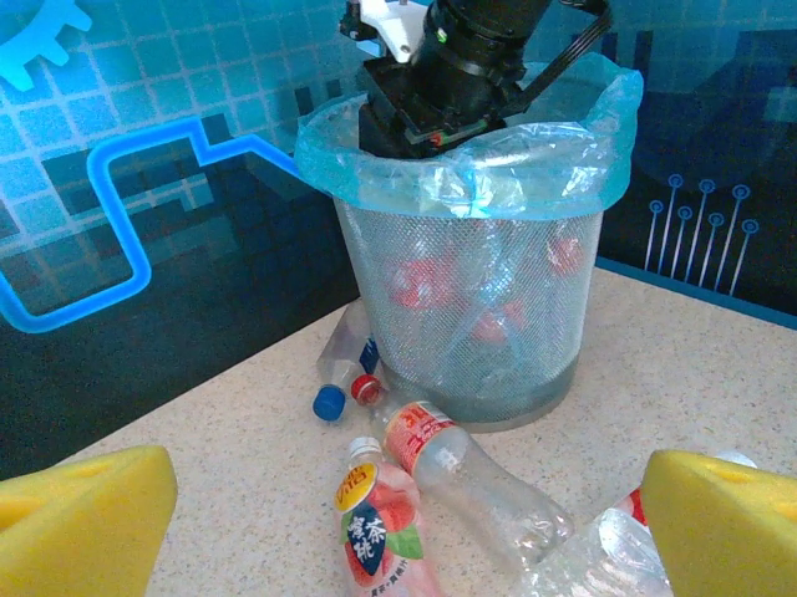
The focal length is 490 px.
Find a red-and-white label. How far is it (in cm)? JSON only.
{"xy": [411, 430], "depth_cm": 41.5}
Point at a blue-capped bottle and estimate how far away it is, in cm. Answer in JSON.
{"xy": [330, 401], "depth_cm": 48.7}
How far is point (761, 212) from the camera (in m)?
0.55
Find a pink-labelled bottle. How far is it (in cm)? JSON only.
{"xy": [375, 536], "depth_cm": 33.0}
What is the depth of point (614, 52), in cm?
59.6
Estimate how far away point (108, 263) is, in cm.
48.5
